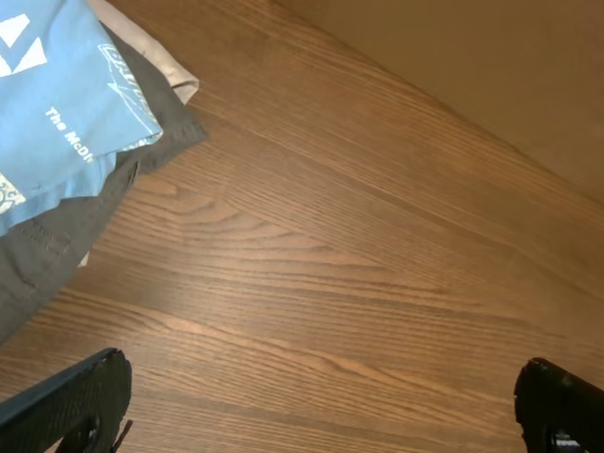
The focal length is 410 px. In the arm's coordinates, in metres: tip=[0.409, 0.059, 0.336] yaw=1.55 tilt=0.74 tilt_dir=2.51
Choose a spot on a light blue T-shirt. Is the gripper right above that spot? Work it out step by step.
Light blue T-shirt: at (35, 107)
Going straight down, the gripper lands at: (162, 299)
Offset right in the image ~ -0.102 m
Offset up in the image ~ 0.140 m
Image right, in the arm's axes = (cos(yaw), sin(yaw)) = (cos(1.55), sin(1.55)) = (0.021, 1.000)
Image up, in the arm's axes = (-sin(yaw), cos(yaw)) = (-1.000, 0.021)
Move = offset right * image right + offset up * image up = -0.102 * (0.021, 1.000) + 0.140 * (-1.000, 0.021) = (-0.142, -0.099) m
New position = tip + move = (0.409, 0.059) + (-0.142, -0.099) = (0.267, -0.040) m
Distance to move = sqrt((-0.142)**2 + (-0.099)**2) = 0.173 m
Lined up (within 0.02 m)? 0.173 >= 0.02, so no
